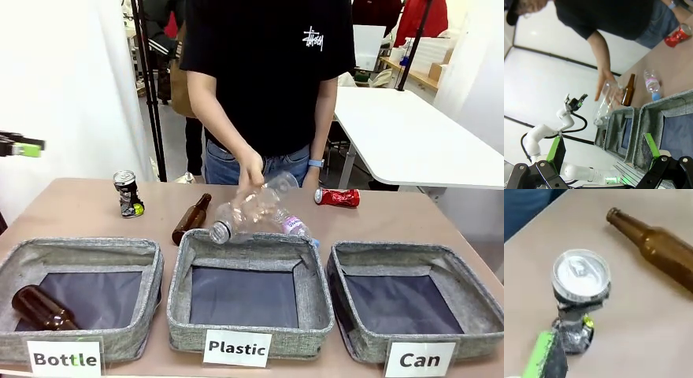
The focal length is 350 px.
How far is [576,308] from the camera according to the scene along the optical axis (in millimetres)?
334

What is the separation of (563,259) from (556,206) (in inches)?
10.67

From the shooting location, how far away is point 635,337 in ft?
1.43

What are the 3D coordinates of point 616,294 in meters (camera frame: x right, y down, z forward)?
(0.024, 0.015, 0.476)

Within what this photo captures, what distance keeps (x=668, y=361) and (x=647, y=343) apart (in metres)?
0.03

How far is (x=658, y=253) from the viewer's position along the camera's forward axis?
0.49 metres

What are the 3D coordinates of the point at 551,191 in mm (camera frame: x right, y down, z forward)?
(-99, -189, 705)

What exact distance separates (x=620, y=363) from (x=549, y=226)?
0.828ft

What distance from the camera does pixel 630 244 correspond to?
1.772 feet

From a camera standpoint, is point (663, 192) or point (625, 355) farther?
point (663, 192)

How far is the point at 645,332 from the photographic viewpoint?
44.2 centimetres

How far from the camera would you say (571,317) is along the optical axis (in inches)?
14.11

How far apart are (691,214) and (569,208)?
219mm

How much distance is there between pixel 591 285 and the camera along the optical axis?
0.32 meters

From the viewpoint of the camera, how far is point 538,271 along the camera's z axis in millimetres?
485

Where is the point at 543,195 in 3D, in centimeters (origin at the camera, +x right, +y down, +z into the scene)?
(-11.2, -17.7, 68.9)

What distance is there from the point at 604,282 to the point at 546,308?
0.476 feet

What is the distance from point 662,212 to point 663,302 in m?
0.20

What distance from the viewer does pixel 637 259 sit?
1.717 feet
